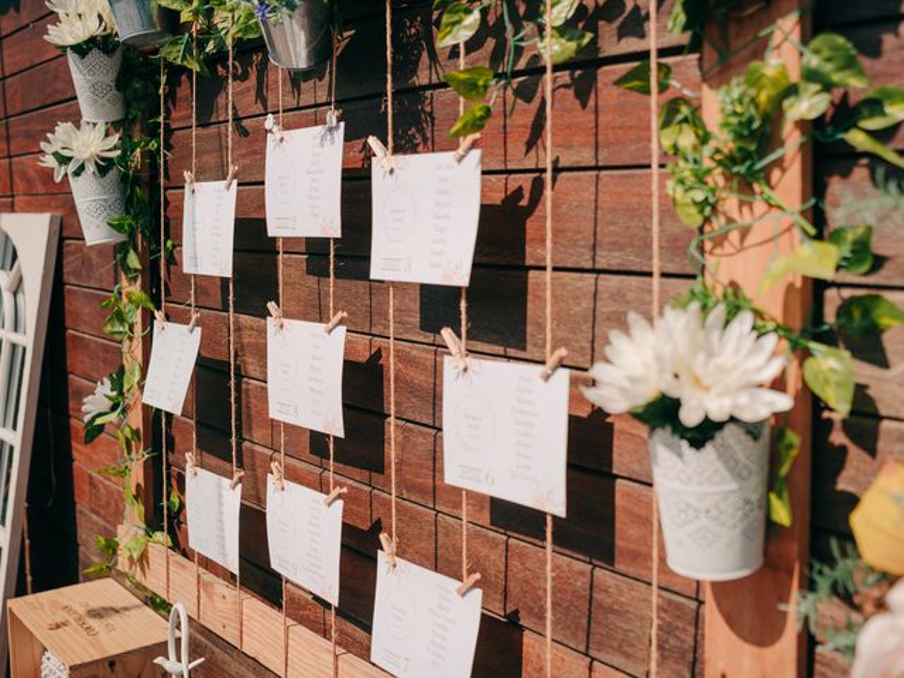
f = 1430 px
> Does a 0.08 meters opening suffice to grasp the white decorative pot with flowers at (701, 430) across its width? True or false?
false
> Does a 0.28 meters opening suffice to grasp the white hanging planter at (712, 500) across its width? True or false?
true
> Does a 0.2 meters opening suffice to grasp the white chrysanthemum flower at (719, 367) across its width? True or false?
true
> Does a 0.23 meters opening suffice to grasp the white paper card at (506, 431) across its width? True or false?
true
